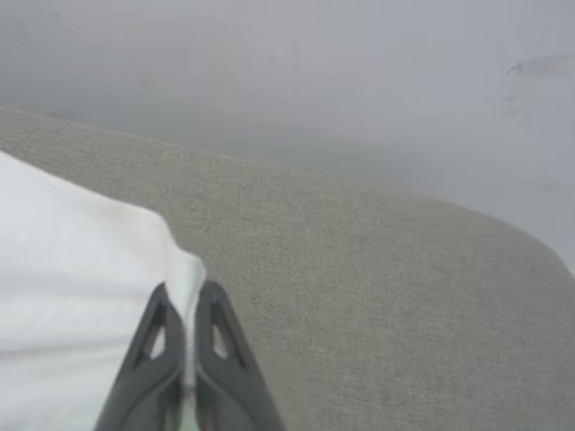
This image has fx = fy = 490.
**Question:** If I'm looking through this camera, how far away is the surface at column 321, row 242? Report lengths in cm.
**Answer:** roughly 34.3 centimetres

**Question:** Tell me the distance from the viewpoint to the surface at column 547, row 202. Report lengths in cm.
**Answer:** roughly 64.5 centimetres

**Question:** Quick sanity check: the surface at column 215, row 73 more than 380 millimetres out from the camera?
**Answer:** yes

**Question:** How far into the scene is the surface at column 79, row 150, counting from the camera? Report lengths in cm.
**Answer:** roughly 33.5 centimetres

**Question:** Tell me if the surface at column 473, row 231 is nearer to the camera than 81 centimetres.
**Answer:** yes

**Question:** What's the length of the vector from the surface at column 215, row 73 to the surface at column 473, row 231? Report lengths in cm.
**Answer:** roughly 27.4 centimetres

